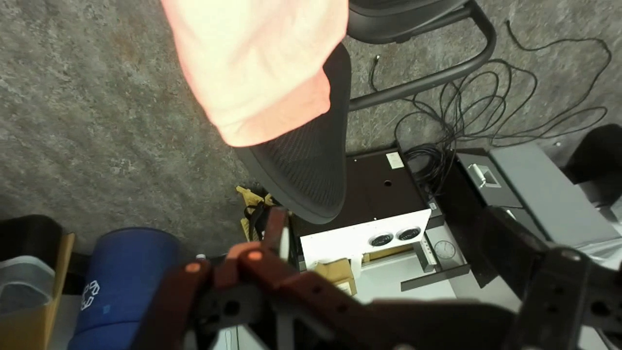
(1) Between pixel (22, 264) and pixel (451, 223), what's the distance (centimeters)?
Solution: 233.2 centimeters
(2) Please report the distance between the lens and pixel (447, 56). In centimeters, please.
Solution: 165.4 centimeters
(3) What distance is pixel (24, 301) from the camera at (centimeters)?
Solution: 179.7 centimeters
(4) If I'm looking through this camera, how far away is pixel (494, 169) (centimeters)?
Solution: 213.1 centimeters
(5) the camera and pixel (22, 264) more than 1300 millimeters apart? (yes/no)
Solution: yes
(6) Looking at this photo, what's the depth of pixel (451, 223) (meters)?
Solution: 2.193 meters
